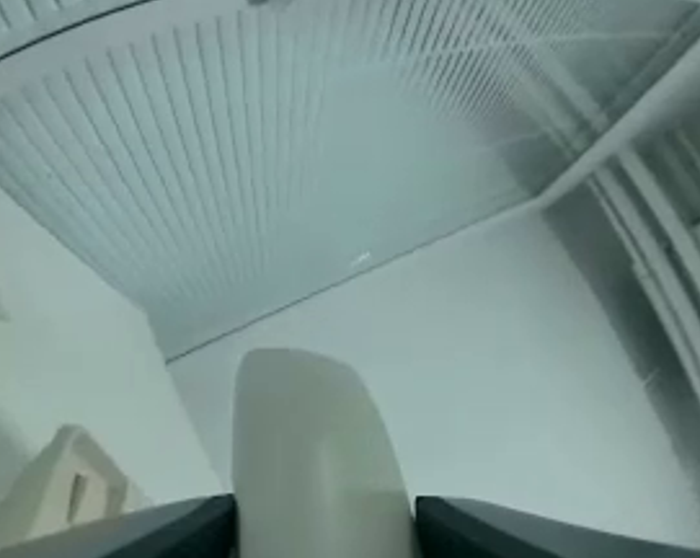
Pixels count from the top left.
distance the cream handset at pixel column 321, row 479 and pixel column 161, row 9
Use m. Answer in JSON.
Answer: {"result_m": 0.376}
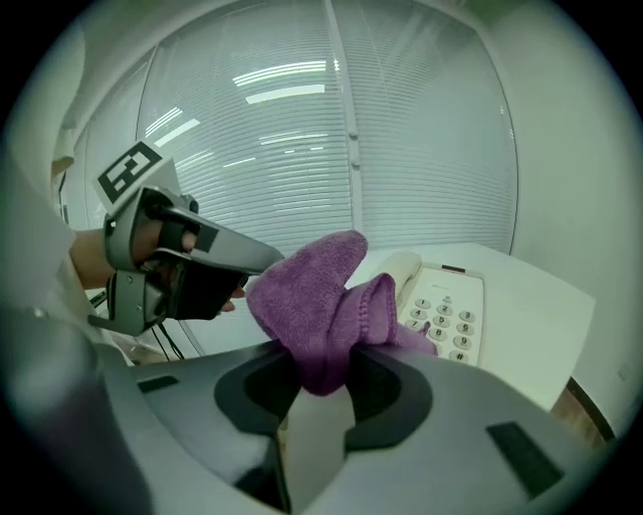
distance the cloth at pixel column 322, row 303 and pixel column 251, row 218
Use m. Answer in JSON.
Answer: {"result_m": 0.575}
